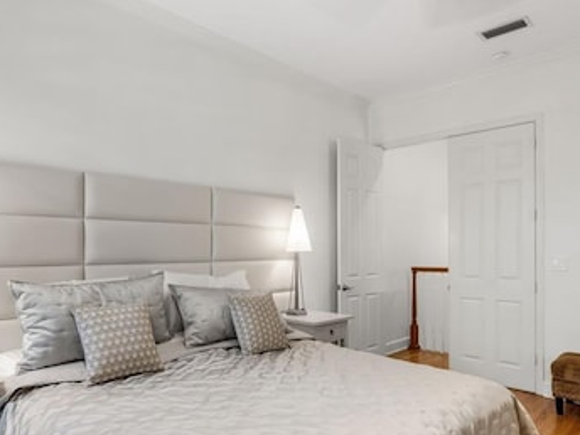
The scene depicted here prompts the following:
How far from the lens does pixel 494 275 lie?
4.15m

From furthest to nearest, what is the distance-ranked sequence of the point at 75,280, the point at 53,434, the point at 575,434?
the point at 575,434
the point at 75,280
the point at 53,434

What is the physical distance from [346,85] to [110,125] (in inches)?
96.3

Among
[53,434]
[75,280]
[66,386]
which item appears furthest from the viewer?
[75,280]

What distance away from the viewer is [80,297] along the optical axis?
2.13 m

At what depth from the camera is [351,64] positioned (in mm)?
3987

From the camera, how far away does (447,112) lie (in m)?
4.46

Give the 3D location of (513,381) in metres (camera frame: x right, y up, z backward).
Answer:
(1.89, -1.42, -3.97)

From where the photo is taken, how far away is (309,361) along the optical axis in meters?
2.28

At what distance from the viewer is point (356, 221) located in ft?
14.7

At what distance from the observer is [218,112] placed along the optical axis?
3.48m

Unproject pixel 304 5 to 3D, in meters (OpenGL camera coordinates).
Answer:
(0.08, 1.33, -3.03)

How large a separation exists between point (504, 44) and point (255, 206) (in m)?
2.26

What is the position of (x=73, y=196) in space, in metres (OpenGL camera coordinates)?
(-1.22, 0.11, -2.52)

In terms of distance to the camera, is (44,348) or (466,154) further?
(466,154)

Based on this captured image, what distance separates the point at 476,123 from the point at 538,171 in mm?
676

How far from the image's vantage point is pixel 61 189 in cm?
246

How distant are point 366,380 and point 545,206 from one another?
8.86 feet

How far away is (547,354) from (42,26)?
4.28 m

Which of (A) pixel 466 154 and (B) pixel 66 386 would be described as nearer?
(B) pixel 66 386

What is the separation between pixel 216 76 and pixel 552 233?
2.93 meters

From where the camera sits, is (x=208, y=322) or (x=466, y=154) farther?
(x=466, y=154)

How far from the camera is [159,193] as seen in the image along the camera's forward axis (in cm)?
292
